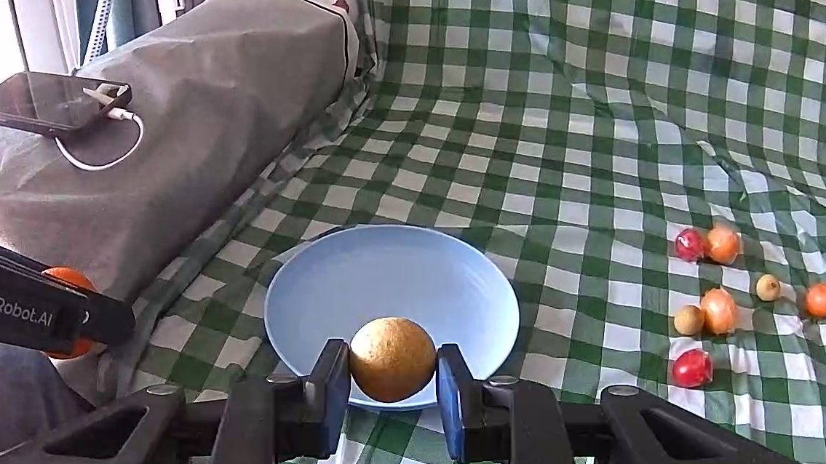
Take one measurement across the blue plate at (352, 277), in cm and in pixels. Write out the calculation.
Real span ≈ 20.1 cm
Edge pixels: (266, 298), (517, 303)
Span in pixels = sqrt((517 - 266)^2 + (303 - 298)^2) = 251 px
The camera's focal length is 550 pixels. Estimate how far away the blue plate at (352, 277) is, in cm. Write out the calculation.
Distance from the camera = focal length * real span / span in pixels = 550 * 20.1 / 251 = 44.0 cm
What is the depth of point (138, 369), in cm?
37.6
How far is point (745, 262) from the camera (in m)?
0.494
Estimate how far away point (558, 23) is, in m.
0.691
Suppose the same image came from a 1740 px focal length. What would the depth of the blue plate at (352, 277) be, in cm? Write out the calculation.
Distance from the camera = focal length * real span / span in pixels = 1740 * 20.1 / 251 = 139.3 cm
